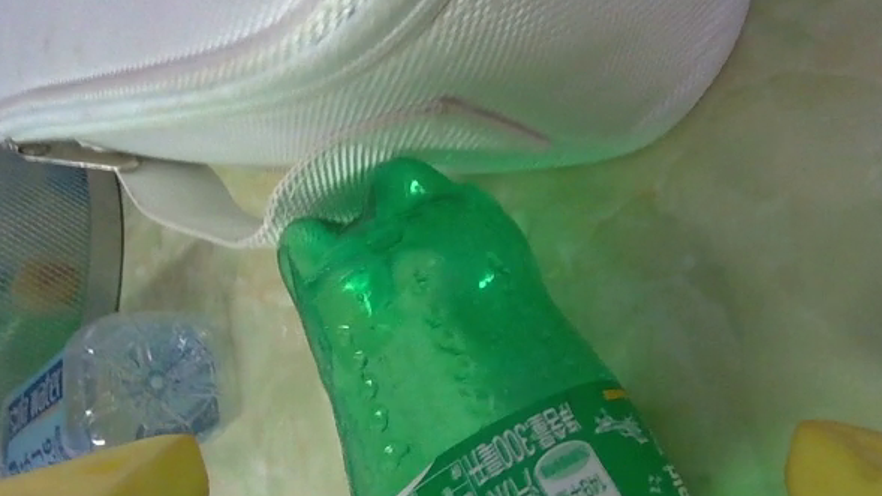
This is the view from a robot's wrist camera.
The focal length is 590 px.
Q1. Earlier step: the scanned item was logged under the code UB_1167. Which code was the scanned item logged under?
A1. The scanned item was logged under the code UB_1167.

Q2. Determine the left-right offset of the white case at (373, 2) from the fingertips. A rough figure will do. Use a full sentence.
A2. Measured sideways from the fingers, the position of the white case at (373, 2) is 15 millimetres to the left.

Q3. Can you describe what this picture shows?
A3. A green plastic bottle and a clear bottle with a blue label lie on a pale marbled surface near a white textured case with a strap, with yellow gripper tips at the bottom edge.

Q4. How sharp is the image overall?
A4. Somewhat soft and grainy

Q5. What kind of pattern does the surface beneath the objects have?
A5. A pale marbled pattern

